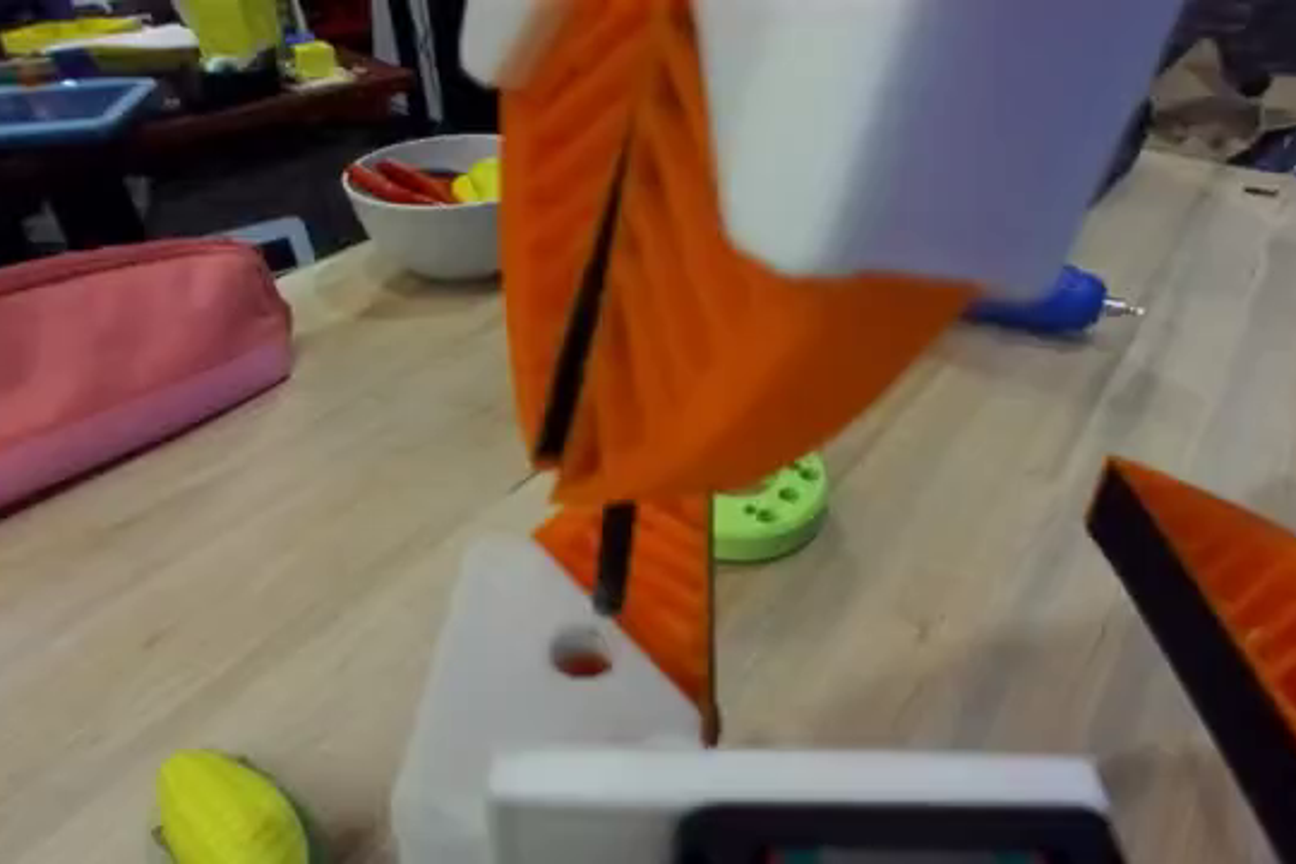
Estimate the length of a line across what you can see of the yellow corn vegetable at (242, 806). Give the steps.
True span ≈ 4.9 cm
Edge pixels: (157, 806), (306, 806)
Span in the image = 306 - 157 = 149 px
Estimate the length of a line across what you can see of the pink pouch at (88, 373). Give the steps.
True span ≈ 11.2 cm
Edge pixels: (37, 260), (126, 457)
Span in the image = √((126 - 37)² + (457 - 260)²) = 216 px
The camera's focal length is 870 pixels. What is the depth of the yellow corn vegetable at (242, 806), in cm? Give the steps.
Depth = focal length × true span / span in the image = 870 × 4.9 / 149 = 28.6 cm
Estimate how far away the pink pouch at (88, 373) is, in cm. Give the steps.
Depth = focal length × true span / span in the image = 870 × 11.2 / 216 = 45.1 cm
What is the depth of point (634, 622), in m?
0.137
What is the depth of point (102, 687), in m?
0.354
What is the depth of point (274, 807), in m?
0.278
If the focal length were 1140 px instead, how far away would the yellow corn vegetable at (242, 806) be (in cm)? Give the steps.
Depth = focal length × true span / span in the image = 1140 × 4.9 / 149 = 37.5 cm
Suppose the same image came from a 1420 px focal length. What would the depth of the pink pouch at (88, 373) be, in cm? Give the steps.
Depth = focal length × true span / span in the image = 1420 × 11.2 / 216 = 73.6 cm
